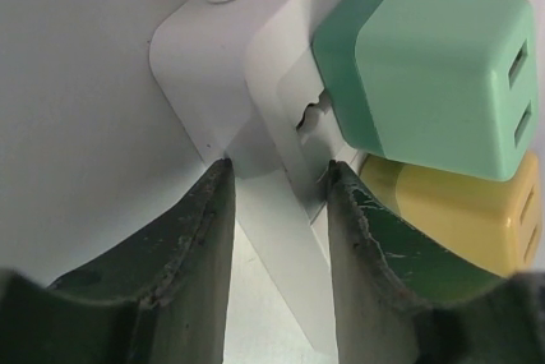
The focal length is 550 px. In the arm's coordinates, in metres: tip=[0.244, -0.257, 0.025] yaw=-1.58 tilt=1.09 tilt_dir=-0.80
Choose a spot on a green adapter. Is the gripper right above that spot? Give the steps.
Green adapter: pixel (424, 53)
Spot straight below the gripper: (227, 159)
Gap right in the picture: about -0.005 m, ignoring height (the point only appears right of the landing spot because of the viewpoint)
Gap up in the picture: about 0.035 m
Picture right, in the arm's axes = (cos(yaw), sin(yaw)) = (cos(-1.58), sin(-1.58)) = (-0.009, -1.000)
Picture up, in the arm's axes = (-sin(yaw), cos(yaw)) = (1.000, -0.009)
Move = gap right * picture right + gap up * picture up = -0.005 * (-0.009, -1.000) + 0.035 * (1.000, -0.009) = (0.035, 0.005) m
Goal = tip + move = (0.244, -0.257) + (0.035, 0.005) = (0.279, -0.252) m
Length of the move = sqrt(0.035^2 + 0.005^2) = 0.035 m
Lined up (within 0.02 m)? 0.035 >= 0.02, so no
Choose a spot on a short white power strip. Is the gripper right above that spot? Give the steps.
Short white power strip: pixel (236, 73)
Spot straight below the gripper: (227, 159)
Gap right in the picture: about -0.026 m
Gap up in the picture: about 0.031 m
Picture right, in the arm's axes = (cos(yaw), sin(yaw)) = (cos(-1.58), sin(-1.58)) = (-0.009, -1.000)
Picture up, in the arm's axes = (-sin(yaw), cos(yaw)) = (1.000, -0.009)
Move = gap right * picture right + gap up * picture up = -0.026 * (-0.009, -1.000) + 0.031 * (1.000, -0.009) = (0.031, 0.026) m
Goal = tip + move = (0.244, -0.257) + (0.031, 0.026) = (0.275, -0.231) m
Length of the move = sqrt(0.031^2 + 0.026^2) = 0.040 m
Lined up (within 0.02 m)? 0.040 >= 0.02, so no
